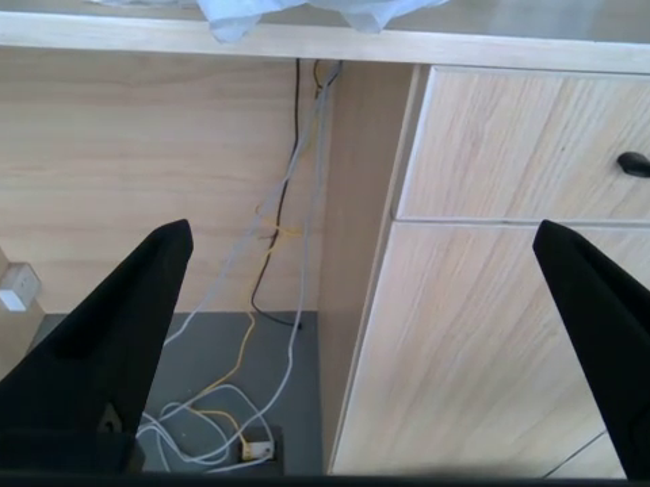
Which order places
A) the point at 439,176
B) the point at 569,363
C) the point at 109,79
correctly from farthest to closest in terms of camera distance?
1. the point at 109,79
2. the point at 569,363
3. the point at 439,176

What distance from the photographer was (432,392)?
1.952 feet

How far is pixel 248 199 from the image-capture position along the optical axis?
963 mm

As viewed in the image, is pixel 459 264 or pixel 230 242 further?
pixel 230 242

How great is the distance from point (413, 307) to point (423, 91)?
0.799 feet

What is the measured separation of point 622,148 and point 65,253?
1.113 metres

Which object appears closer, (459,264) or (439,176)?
(439,176)

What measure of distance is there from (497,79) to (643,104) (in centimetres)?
10.2

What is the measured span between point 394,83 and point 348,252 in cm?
29.4

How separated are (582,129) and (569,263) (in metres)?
0.236

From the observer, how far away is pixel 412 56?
0.267 m

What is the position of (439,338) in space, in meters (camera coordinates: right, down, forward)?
(0.130, 0.110, 0.509)

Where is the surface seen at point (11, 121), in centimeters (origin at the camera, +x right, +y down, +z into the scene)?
(-56.2, -22.0, 82.1)

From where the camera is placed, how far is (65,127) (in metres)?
0.833

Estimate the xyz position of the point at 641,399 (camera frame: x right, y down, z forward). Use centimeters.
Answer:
(6.1, 3.0, 8.5)

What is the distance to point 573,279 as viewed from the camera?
4.33 inches

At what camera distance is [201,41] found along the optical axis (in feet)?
0.852

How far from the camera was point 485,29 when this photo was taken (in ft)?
0.848

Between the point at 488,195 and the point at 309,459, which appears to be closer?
the point at 488,195

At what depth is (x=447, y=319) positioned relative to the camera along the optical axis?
0.480m

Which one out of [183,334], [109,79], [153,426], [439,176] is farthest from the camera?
[183,334]

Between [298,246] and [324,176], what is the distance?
0.218 meters

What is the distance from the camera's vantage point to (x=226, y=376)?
110.1 cm
